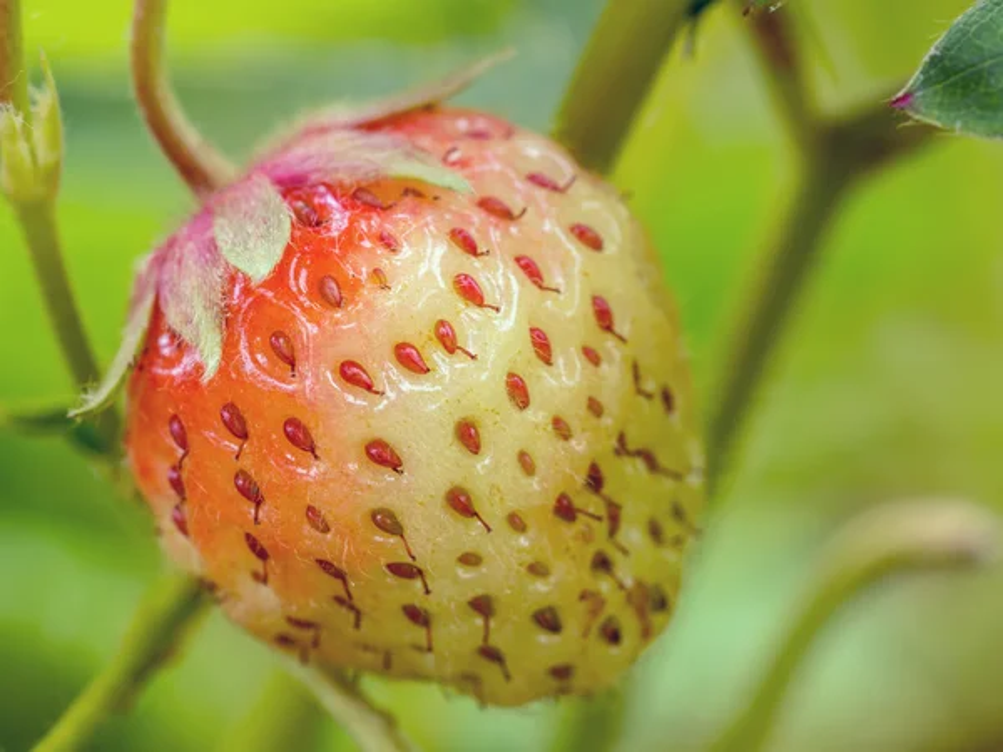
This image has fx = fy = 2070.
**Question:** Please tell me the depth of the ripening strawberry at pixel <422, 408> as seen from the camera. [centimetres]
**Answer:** Estimated at 7.5 centimetres.

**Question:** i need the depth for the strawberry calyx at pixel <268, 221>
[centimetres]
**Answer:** Close to 7.6 centimetres.

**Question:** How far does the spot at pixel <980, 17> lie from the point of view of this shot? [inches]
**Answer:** Its depth is about 2.7 inches.

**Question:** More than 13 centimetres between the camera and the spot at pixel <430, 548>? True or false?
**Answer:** false

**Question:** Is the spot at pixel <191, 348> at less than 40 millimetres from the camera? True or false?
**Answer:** false

